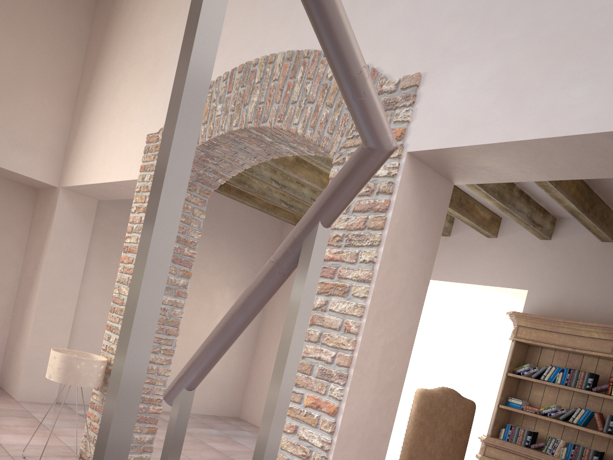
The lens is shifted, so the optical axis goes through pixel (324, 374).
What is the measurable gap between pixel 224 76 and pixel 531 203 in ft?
8.55

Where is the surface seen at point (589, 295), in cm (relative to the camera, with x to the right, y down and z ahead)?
(222, -67, 456)

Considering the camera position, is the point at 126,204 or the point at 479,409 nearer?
the point at 126,204

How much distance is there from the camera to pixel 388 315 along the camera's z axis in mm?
2488

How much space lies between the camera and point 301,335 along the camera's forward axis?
37.6 inches

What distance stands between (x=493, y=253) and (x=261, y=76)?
293cm

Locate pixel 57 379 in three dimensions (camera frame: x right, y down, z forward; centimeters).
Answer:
(-189, 3, 384)

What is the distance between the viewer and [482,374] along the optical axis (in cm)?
838

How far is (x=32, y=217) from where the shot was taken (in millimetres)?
6030

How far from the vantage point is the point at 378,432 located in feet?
8.59

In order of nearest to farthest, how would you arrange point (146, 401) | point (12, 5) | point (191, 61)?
1. point (191, 61)
2. point (146, 401)
3. point (12, 5)

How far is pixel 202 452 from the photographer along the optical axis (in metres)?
5.36

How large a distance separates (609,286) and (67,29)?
560 cm

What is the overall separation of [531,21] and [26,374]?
547 centimetres

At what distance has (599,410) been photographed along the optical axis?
4.36m

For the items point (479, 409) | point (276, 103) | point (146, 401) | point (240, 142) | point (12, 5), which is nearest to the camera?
point (276, 103)

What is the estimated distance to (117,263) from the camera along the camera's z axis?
612cm

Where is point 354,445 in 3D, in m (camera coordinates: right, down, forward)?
(0.14, 0.33, 2.52)

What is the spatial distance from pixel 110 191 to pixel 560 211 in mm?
4040

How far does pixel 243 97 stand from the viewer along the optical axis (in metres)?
3.29

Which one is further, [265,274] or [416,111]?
[416,111]

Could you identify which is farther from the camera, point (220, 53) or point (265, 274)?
point (220, 53)

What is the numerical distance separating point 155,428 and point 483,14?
344 centimetres
